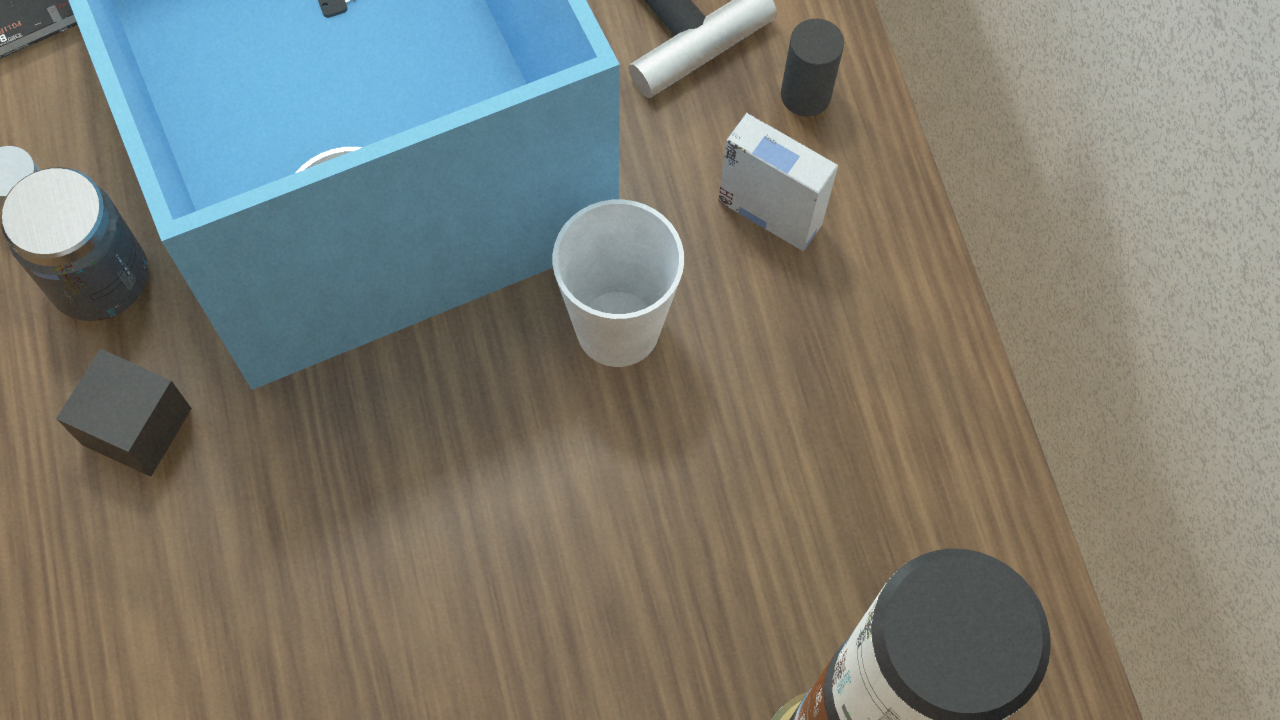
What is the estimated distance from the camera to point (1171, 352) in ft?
3.754

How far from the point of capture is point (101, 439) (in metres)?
0.959

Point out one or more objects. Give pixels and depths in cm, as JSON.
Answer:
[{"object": "cup", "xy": [618, 278], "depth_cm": 103.6}, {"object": "jar", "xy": [74, 243], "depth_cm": 95.5}]

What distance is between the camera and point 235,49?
43.94 inches

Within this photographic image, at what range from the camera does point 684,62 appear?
1096 mm

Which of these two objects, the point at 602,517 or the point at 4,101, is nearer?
the point at 602,517

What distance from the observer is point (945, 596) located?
1.925 ft

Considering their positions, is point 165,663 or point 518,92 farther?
point 165,663

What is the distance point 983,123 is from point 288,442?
71.1 centimetres

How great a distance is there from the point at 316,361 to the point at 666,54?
31.7 cm

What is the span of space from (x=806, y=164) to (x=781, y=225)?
0.068m

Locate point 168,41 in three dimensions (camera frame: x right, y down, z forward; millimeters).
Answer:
(-332, -224, 1118)

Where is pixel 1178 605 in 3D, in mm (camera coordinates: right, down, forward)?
(419, 191, 1237)

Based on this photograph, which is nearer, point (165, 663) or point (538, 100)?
point (538, 100)

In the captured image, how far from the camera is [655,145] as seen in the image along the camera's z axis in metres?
1.096

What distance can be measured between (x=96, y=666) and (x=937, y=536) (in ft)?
1.711

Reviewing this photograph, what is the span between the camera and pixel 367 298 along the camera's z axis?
982 millimetres

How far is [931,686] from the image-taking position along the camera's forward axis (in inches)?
22.62
